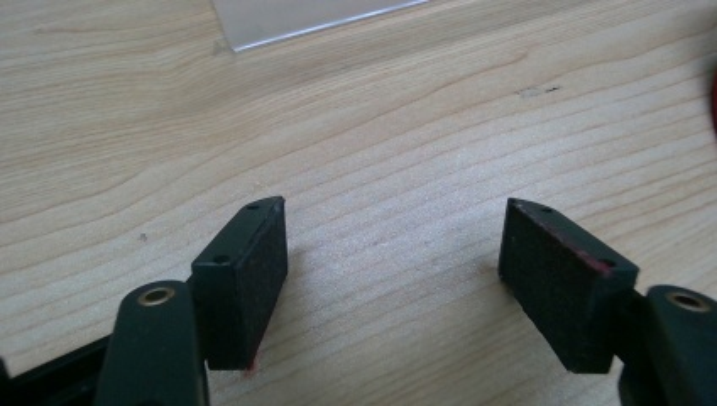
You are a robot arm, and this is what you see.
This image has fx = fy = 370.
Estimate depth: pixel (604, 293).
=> 7.3 centimeters
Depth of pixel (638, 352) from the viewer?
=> 6.8 centimeters
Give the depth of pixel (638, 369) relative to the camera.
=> 6.7 centimeters
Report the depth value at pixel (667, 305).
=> 6.6 centimeters
